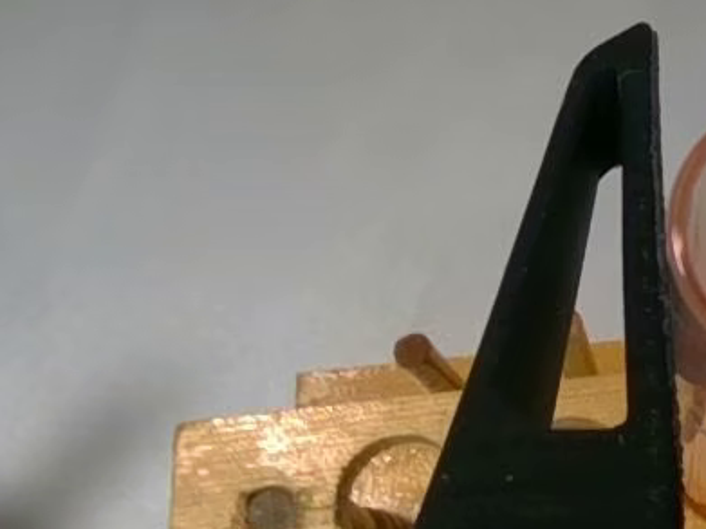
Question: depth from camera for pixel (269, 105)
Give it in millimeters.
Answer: 368 mm or so.

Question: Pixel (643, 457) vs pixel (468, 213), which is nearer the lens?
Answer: Pixel (643, 457).

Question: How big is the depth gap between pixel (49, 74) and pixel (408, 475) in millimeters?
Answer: My estimate is 167 mm.

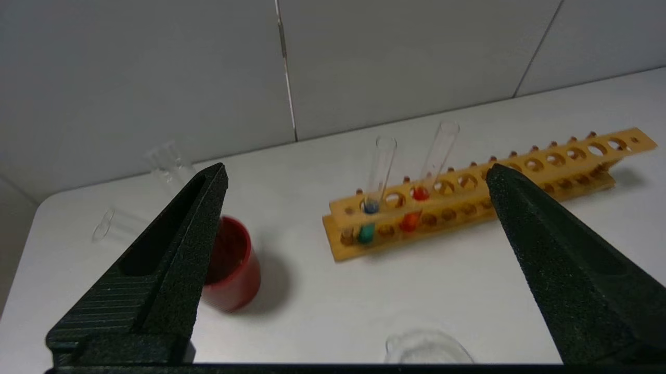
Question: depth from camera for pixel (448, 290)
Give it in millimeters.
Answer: 398 mm or so.

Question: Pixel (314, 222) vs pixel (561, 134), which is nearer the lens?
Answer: Pixel (314, 222).

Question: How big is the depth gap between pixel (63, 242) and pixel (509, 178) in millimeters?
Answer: My estimate is 343 mm.

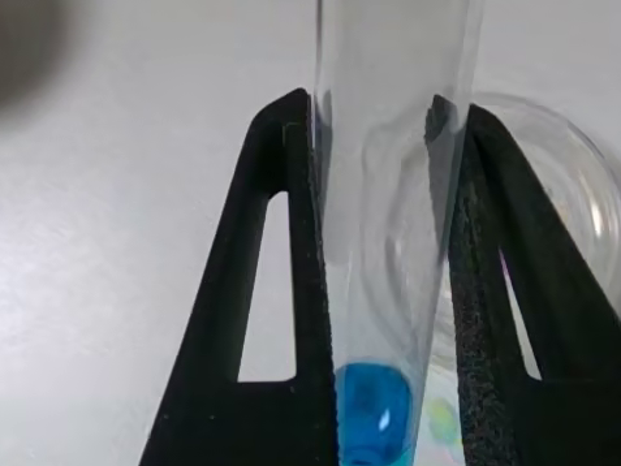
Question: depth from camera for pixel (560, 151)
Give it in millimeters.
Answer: 304 mm or so.

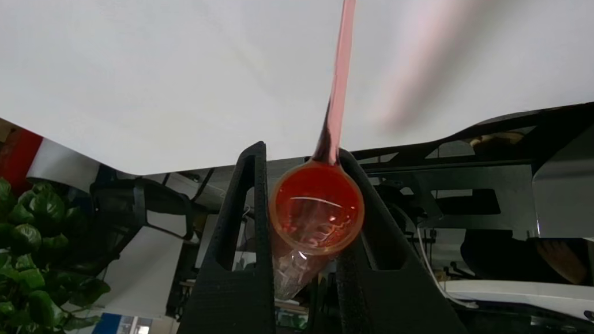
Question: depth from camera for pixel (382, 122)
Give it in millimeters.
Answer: 264 mm or so.

